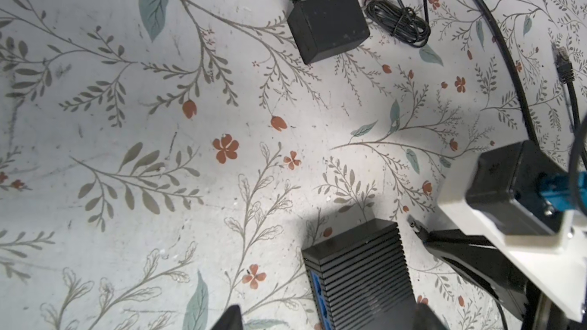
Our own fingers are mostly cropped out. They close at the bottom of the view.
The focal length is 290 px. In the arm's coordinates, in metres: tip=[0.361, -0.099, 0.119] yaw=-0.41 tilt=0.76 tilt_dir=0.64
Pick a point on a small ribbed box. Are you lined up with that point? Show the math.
Small ribbed box: at (357, 265)
Going straight down, the gripper lands at: (253, 266)
Gap right in the picture: about 0.061 m
Gap up in the picture: about -0.001 m
Picture right, in the arm's axes = (cos(yaw), sin(yaw)) = (cos(-0.41), sin(-0.41)) = (0.917, -0.399)
Picture up, in the arm's axes = (-sin(yaw), cos(yaw)) = (0.399, 0.917)
Move = gap right * picture right + gap up * picture up = 0.061 * (0.917, -0.399) + (-0.001) * (0.399, 0.917) = (0.056, -0.025) m
Target = tip + move = (0.361, -0.099) + (0.056, -0.025) = (0.417, -0.124) m
Length of the move = sqrt(0.056^2 + (-0.025)^2) = 0.061 m
Lined up (within 0.02 m)? 0.061 >= 0.02, so no
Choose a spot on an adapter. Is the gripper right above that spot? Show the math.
Adapter: at (328, 24)
Going straight down, the gripper lands at: (253, 266)
Gap right in the picture: about 0.039 m
Gap up in the picture: about 0.152 m
Picture right, in the arm's axes = (cos(yaw), sin(yaw)) = (cos(-0.41), sin(-0.41)) = (0.917, -0.399)
Picture up, in the arm's axes = (-sin(yaw), cos(yaw)) = (0.399, 0.917)
Move = gap right * picture right + gap up * picture up = 0.039 * (0.917, -0.399) + 0.152 * (0.399, 0.917) = (0.096, 0.124) m
Target = tip + move = (0.361, -0.099) + (0.096, 0.124) = (0.457, 0.025) m
Length of the move = sqrt(0.096^2 + 0.124^2) = 0.157 m
Lined up (within 0.02 m)? 0.157 >= 0.02, so no
